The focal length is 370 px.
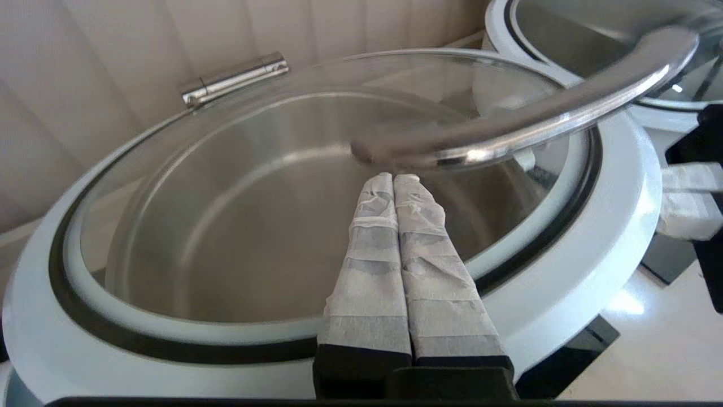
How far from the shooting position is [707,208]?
0.654 ft

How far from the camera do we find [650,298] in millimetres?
366

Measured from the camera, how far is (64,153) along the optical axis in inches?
15.19

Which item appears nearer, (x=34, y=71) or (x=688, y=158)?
(x=688, y=158)

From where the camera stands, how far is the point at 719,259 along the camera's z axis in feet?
0.640

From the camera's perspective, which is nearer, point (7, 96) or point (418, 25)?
point (7, 96)

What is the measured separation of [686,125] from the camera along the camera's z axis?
0.330 metres

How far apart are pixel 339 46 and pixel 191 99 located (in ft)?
0.739

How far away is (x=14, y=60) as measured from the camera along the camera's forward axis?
1.046 ft

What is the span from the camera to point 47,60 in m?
0.331

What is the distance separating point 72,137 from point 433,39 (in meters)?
0.501

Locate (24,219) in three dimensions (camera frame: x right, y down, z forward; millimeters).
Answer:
(-379, 13, 404)

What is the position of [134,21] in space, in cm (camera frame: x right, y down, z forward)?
(-21.9, -18.0, 34.8)

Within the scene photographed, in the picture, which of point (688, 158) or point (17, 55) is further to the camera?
point (17, 55)

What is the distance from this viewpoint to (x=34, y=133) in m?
0.360

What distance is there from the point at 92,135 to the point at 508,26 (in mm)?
489

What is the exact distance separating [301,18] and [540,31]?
32.3 cm
